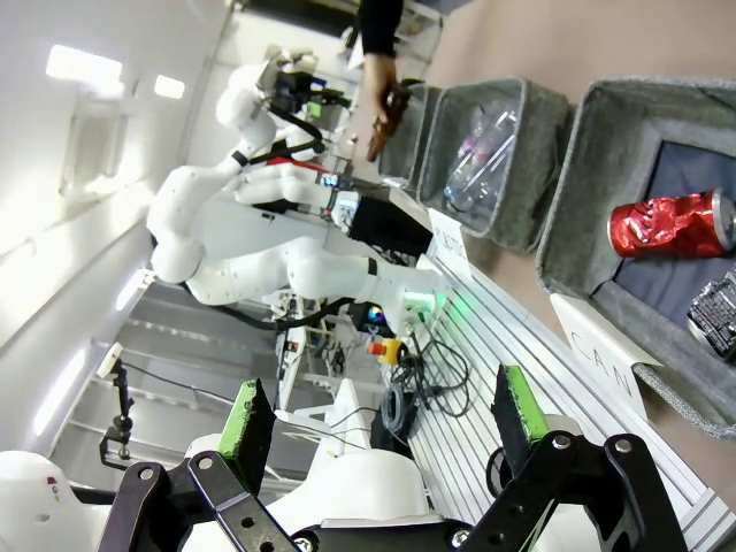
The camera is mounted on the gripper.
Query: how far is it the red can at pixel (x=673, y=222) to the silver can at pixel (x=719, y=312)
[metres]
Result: 0.088 metres.
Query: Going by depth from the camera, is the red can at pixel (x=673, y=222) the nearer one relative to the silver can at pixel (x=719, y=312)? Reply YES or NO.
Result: NO.
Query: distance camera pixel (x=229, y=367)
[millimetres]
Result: 3860 millimetres.
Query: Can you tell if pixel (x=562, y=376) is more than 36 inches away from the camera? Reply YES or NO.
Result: NO.
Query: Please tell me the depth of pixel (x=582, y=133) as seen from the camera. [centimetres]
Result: 35.7 centimetres.
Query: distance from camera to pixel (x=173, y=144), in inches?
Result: 169.2 inches.
